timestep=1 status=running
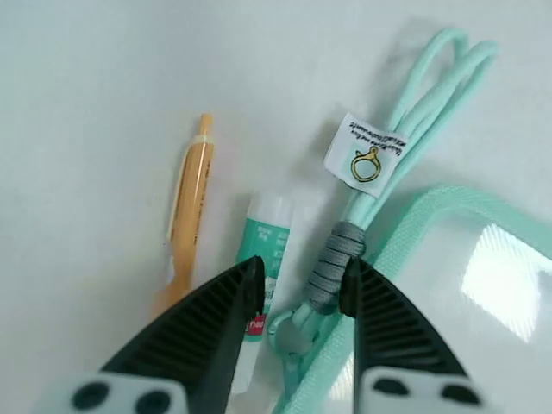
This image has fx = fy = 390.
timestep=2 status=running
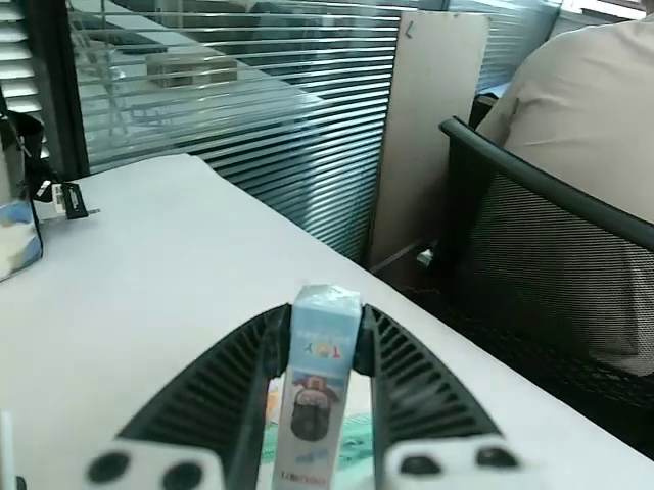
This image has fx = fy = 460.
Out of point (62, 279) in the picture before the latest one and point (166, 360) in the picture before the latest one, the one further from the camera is point (62, 279) in the picture before the latest one.
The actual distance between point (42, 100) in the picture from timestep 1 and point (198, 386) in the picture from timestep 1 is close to 19.6 centimetres.
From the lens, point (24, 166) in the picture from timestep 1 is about 21.0 centimetres away.
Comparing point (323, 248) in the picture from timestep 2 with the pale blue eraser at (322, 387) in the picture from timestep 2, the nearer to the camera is the pale blue eraser at (322, 387) in the picture from timestep 2.
